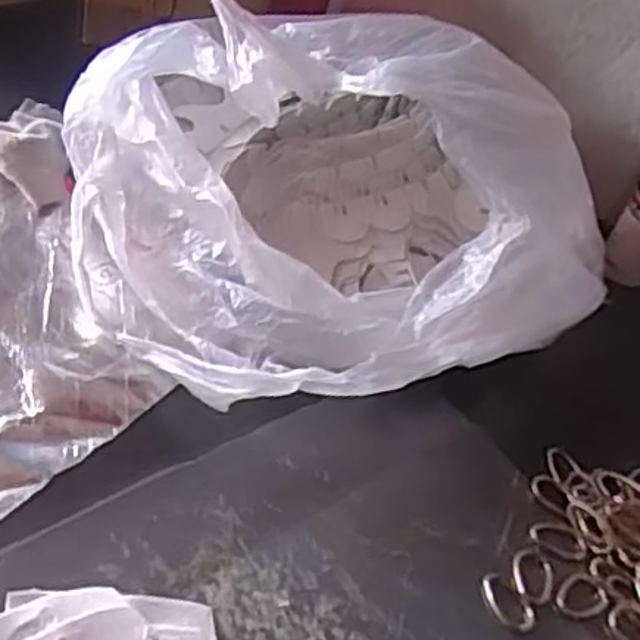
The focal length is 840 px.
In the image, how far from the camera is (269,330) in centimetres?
52.3

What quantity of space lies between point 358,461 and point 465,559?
7.6 cm

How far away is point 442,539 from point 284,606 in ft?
0.334

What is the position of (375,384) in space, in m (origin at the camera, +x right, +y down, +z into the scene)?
(0.029, 0.034, 0.496)

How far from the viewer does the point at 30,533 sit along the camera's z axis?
42.0 centimetres

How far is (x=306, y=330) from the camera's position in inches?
20.28

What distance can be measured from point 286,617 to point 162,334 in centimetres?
17.6

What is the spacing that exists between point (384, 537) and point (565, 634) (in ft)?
0.311

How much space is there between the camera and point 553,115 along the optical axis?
1.757ft

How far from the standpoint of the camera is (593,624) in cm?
48.6

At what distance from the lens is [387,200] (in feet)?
2.047

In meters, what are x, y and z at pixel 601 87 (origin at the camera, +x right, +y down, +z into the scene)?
(0.232, -0.197, 0.721)

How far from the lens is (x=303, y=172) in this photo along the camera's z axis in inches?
23.62

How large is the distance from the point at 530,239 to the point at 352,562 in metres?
0.201

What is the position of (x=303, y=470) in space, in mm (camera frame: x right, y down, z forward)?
(-12, 82, 502)

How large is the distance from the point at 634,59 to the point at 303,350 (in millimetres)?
388

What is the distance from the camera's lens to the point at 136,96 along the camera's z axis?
60.6 cm

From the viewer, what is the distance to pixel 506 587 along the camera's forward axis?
19.06 inches
